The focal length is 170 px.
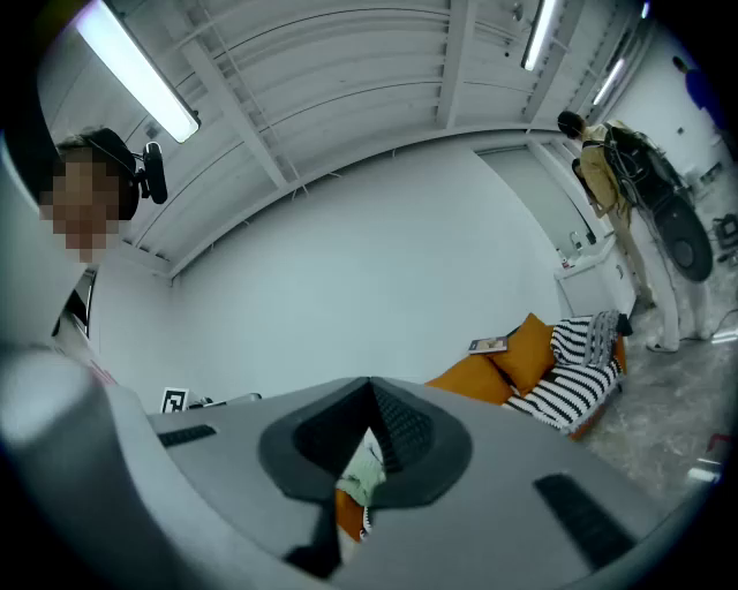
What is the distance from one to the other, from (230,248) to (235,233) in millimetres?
167

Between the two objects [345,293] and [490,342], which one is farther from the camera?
[345,293]

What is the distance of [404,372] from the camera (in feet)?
3.500

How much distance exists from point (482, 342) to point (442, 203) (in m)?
1.113

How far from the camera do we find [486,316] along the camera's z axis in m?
1.089

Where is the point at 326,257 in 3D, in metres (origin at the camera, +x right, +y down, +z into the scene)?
(-0.333, -0.250, 1.292)

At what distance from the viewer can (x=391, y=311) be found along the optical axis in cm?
116.1

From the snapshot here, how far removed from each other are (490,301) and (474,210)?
770 mm

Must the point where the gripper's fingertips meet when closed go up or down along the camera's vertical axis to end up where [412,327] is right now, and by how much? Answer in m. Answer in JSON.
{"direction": "down", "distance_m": 0.197}

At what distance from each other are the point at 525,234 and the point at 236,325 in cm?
258.7

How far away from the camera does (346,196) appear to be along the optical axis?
1.404m

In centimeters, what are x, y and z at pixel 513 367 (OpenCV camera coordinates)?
(75.8, 40.8, 72.8)

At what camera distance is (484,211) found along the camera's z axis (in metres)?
1.257

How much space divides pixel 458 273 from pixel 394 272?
1.507 feet

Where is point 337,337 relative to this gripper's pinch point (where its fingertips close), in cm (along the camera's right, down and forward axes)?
(-22.1, 26.7, 105.2)

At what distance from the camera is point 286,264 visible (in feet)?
4.323

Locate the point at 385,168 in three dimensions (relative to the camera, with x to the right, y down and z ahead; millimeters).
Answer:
(141, -1139, 1439)

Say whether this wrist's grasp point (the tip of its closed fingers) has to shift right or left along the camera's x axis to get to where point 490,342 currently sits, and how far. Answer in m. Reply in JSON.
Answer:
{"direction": "right", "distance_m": 0.720}

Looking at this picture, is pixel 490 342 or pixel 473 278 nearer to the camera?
pixel 490 342

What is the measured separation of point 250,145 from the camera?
86.6cm

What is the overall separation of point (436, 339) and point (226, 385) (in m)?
1.760

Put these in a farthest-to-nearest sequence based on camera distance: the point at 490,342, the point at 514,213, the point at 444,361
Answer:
the point at 514,213
the point at 444,361
the point at 490,342

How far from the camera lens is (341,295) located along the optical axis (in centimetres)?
121.7

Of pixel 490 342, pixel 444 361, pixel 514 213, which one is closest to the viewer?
pixel 490 342

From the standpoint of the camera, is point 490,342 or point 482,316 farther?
point 482,316

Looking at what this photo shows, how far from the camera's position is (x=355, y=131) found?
4.046 ft

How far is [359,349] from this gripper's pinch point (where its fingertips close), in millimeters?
1079
